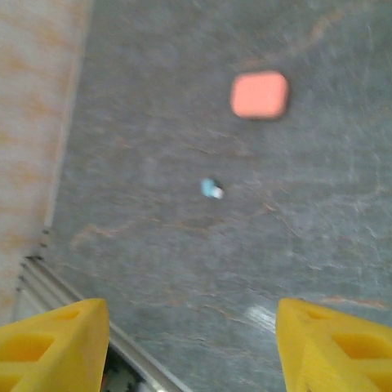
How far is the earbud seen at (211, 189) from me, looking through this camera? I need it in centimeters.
36.8 centimeters.

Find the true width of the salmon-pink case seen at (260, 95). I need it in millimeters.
61 millimeters.

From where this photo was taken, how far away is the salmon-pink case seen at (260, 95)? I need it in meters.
0.324 meters.

